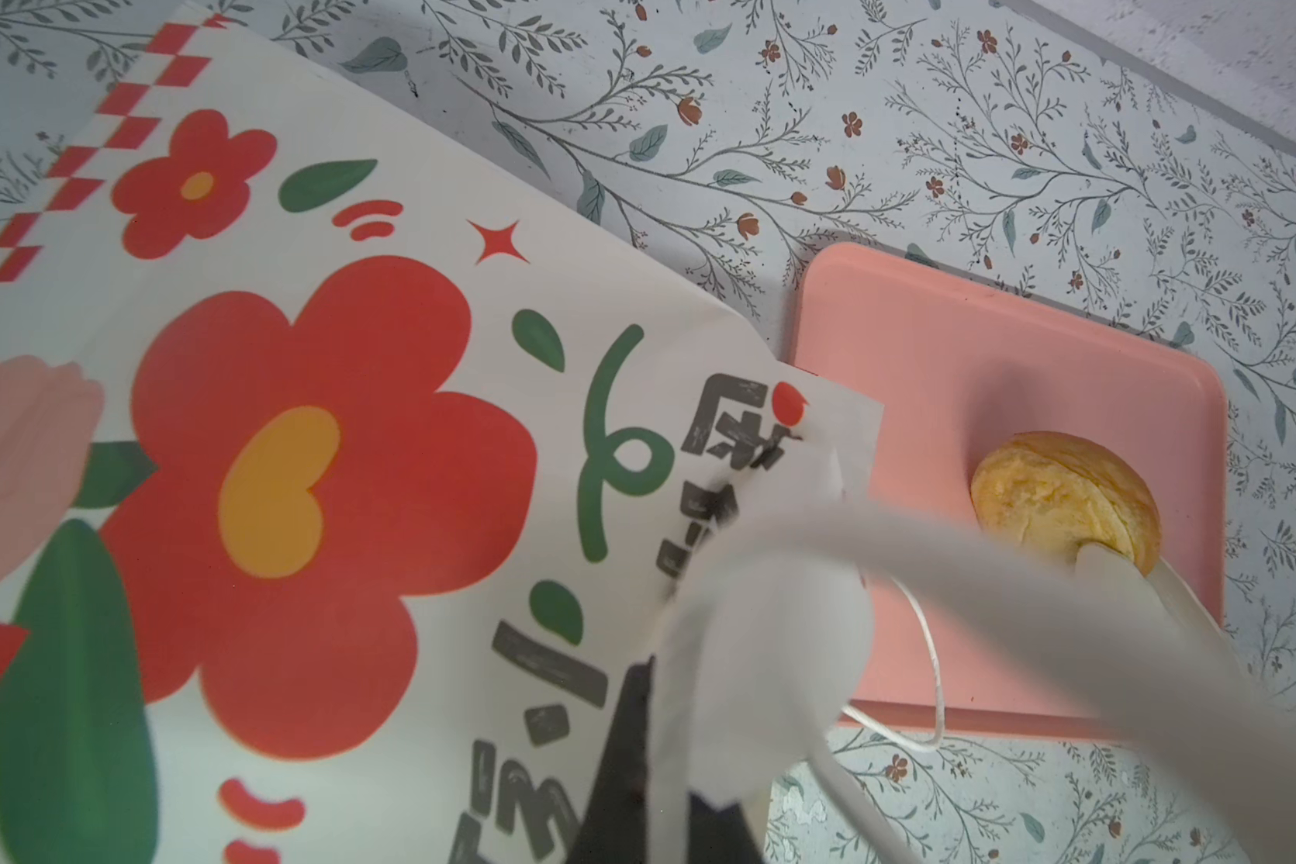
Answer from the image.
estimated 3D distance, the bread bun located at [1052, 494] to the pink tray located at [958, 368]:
9.4 centimeters
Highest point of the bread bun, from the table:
8.8 centimeters
